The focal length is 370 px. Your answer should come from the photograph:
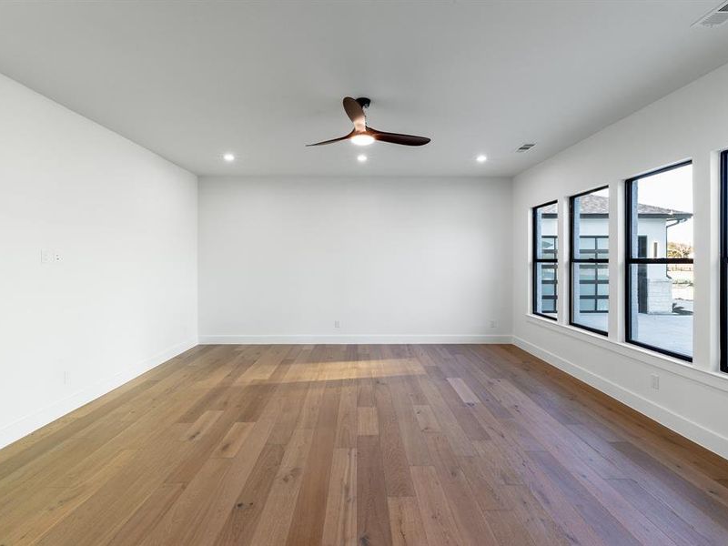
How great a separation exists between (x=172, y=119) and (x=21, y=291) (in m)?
1.95

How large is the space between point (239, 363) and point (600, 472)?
4129 millimetres

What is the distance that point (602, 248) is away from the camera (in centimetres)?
408

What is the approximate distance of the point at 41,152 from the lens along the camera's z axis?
316cm

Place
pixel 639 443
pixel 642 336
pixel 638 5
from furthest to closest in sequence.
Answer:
1. pixel 642 336
2. pixel 639 443
3. pixel 638 5

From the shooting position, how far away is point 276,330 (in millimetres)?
6116

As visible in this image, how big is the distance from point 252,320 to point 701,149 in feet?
19.0

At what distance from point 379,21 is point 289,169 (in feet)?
11.9

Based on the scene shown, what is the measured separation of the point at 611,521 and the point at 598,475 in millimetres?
461

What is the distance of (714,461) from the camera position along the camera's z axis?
246cm

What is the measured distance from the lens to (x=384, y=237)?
19.9ft

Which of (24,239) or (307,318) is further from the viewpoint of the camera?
(307,318)

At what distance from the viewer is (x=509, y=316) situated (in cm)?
610

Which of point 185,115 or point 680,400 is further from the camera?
point 185,115

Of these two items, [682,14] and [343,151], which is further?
[343,151]

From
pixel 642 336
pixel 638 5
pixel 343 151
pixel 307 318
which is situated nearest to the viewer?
pixel 638 5

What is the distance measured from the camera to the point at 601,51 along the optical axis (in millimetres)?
2388

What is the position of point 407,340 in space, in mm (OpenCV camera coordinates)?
(715, 1119, 6092)

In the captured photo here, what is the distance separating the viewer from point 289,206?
6.06 m

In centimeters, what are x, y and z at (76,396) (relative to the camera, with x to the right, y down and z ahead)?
(-267, 115, 351)

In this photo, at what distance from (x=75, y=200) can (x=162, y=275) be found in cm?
170

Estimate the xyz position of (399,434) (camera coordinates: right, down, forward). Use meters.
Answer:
(0.28, 1.27, 2.91)

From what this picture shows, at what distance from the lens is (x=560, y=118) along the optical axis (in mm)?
3528
